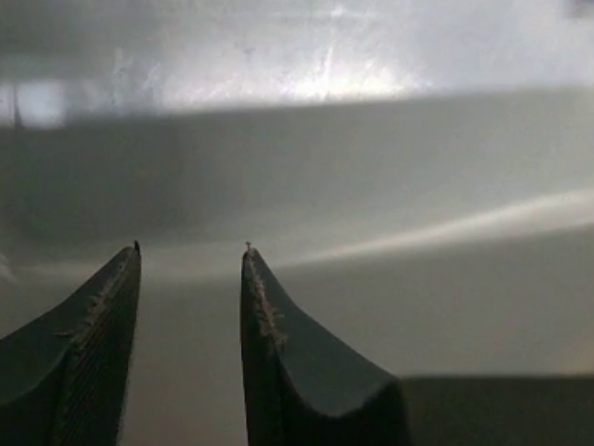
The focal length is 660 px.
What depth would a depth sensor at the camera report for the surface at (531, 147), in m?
0.278
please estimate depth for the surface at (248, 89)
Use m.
0.208
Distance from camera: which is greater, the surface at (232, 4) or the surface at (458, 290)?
surface at (458, 290)
